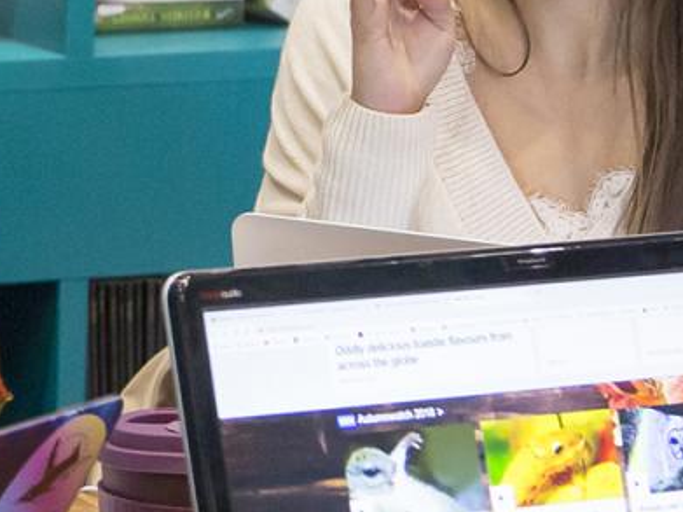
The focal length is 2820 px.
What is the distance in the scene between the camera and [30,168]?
287 cm

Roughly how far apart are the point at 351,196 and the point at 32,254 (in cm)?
85

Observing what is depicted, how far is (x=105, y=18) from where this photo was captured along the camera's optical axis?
3008 mm

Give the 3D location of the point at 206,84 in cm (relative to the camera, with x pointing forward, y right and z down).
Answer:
(294, -14, -18)

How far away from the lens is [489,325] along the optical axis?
140 cm

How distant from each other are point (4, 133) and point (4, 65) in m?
0.07

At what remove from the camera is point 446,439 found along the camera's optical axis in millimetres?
1376

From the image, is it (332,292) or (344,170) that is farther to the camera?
(344,170)

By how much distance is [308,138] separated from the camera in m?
2.28

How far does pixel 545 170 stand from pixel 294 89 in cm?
23

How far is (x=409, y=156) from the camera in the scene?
2.10 m

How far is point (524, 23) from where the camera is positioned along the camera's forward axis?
2276 mm

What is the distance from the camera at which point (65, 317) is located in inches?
116

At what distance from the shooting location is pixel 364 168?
2100 mm

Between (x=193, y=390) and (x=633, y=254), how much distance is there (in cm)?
25

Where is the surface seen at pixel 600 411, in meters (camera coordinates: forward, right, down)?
(1.42, 0.13, 0.08)

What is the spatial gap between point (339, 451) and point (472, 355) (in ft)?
0.29

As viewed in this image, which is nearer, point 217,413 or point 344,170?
point 217,413

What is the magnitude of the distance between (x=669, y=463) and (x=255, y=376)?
0.77ft

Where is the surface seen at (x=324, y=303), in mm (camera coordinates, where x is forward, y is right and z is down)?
(1349, -9, 22)
